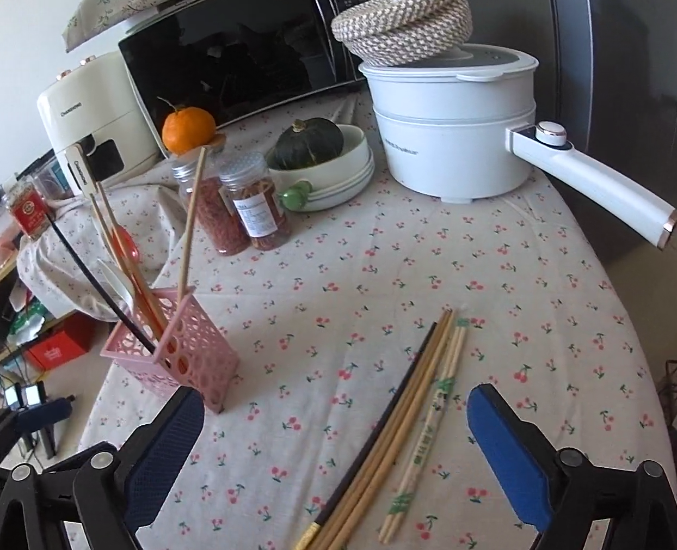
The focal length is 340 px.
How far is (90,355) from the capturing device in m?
0.839

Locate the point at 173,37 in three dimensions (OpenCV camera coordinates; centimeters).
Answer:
(-26.8, -39.7, 40.2)

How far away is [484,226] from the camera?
37.3 cm

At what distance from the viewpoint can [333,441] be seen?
0.781 ft

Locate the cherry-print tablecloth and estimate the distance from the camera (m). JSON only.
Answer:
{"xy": [525, 266], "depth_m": 0.315}

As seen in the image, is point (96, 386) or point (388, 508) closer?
point (388, 508)

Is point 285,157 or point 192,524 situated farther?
point 285,157

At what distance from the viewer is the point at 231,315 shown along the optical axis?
1.197ft

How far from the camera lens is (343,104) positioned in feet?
1.984

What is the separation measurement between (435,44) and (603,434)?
39.5 cm

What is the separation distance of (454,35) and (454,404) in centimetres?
36.5

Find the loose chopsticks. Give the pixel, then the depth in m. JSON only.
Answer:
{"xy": [403, 435], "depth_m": 0.225}

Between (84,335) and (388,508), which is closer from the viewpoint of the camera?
(388,508)

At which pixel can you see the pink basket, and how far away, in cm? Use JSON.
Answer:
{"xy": [177, 353], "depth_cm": 23.6}

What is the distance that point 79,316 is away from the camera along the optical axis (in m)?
0.852

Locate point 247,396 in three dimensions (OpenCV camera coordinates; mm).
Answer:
(-83, 110, 286)

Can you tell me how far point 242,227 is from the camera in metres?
0.439

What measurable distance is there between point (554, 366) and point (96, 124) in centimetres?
79.5

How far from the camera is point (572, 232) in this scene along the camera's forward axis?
1.081ft

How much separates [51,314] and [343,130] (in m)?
0.834
